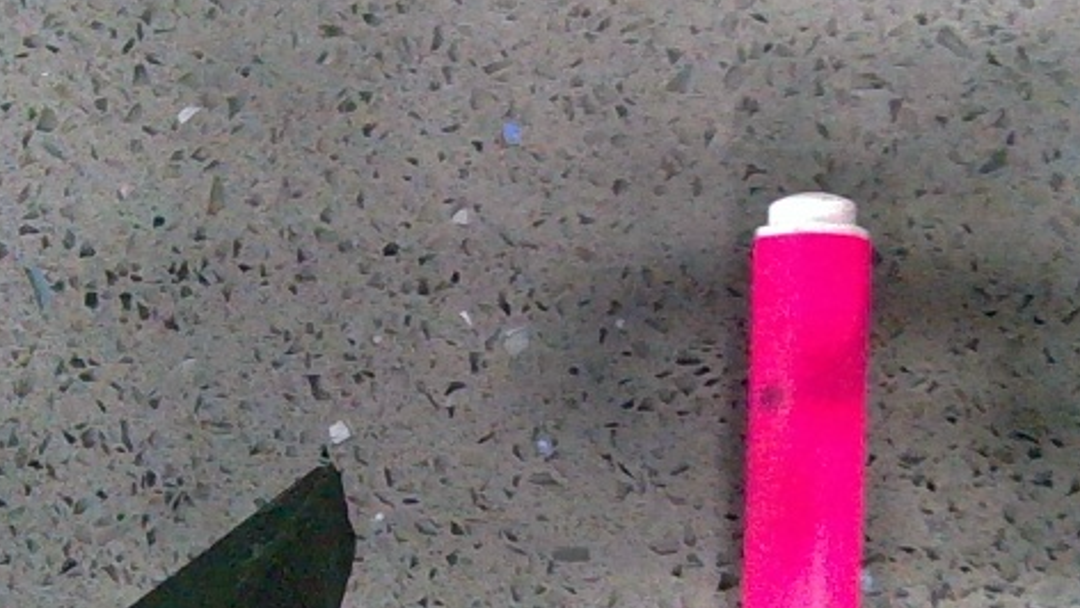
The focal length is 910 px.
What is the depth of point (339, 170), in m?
0.14
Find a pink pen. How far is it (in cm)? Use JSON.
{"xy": [808, 515], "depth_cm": 11.9}
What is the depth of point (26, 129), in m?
0.14
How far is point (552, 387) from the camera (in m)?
0.13
